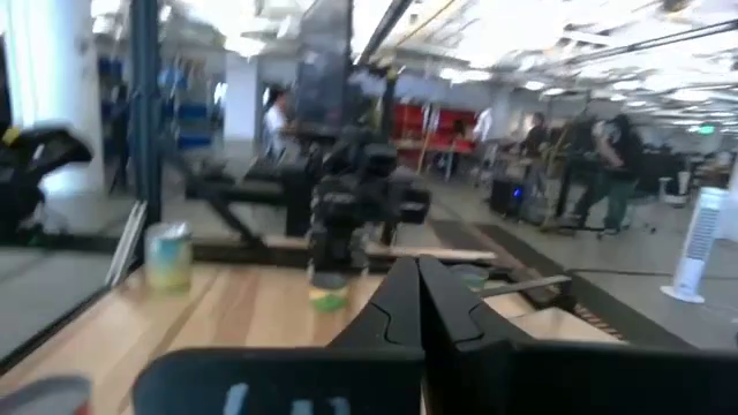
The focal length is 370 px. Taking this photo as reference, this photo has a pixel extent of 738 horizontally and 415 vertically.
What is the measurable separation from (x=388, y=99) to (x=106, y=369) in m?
1.455

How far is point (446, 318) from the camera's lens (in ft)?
0.226

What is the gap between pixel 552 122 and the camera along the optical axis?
4689mm

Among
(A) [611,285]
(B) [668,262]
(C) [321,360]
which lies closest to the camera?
(C) [321,360]

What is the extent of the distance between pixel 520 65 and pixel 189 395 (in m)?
5.272

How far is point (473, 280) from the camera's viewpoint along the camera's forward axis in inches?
29.31

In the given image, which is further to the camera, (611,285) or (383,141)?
(611,285)

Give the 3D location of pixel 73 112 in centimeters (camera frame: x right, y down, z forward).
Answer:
(-275.2, -89.3, 340.1)

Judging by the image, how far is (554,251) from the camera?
358.5 cm

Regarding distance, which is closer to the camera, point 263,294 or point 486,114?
point 263,294

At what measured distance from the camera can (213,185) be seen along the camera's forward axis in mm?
1104

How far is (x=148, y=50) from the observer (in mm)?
632

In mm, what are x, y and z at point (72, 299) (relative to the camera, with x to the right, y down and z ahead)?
(-447, 133, 551)

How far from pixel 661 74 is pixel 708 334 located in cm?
319.3

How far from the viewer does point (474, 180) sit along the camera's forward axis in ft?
16.484

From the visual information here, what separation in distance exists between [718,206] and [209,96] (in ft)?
15.890

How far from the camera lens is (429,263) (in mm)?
98

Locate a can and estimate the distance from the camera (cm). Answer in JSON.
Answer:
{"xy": [329, 294], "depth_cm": 60.1}
